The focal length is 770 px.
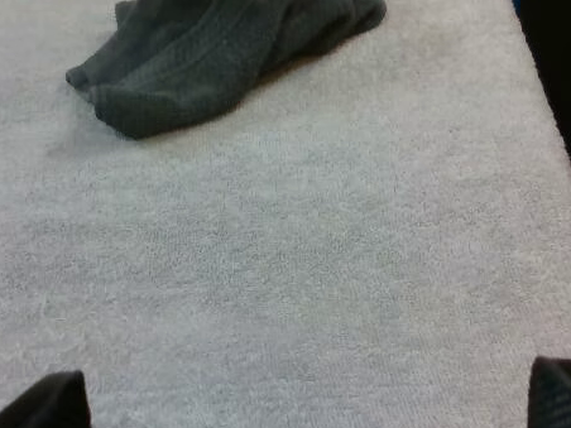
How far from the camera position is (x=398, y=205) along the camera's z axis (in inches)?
18.32

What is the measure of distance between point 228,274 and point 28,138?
20.2 cm

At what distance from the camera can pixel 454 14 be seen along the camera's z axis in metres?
0.609

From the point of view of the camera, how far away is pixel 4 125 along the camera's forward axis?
554 millimetres

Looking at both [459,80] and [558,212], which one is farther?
[459,80]

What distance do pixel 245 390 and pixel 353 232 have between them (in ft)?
0.398

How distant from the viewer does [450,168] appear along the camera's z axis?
48.5 centimetres

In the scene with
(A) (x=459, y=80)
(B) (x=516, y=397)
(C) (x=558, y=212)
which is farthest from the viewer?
(A) (x=459, y=80)

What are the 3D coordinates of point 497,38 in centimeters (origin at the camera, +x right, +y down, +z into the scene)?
(15.6, -12.9, 58.2)

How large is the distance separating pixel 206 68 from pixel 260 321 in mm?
205

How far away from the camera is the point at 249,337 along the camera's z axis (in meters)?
0.402

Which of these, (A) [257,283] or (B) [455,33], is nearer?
(A) [257,283]

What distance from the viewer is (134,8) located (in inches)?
21.43

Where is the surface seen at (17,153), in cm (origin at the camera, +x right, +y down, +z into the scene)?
(-18.4, -4.2, 53.0)

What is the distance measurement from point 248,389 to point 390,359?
0.074m

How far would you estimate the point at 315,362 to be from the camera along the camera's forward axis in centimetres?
38.8

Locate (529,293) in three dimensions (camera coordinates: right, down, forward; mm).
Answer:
(129, 42, 411)

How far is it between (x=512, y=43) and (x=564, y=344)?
27.0cm

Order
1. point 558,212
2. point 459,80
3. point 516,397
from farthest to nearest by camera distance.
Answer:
point 459,80, point 558,212, point 516,397

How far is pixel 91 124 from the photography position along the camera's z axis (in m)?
0.546

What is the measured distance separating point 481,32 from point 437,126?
117mm

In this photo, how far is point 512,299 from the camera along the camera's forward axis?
1.339 ft

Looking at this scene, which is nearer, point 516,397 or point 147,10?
point 516,397
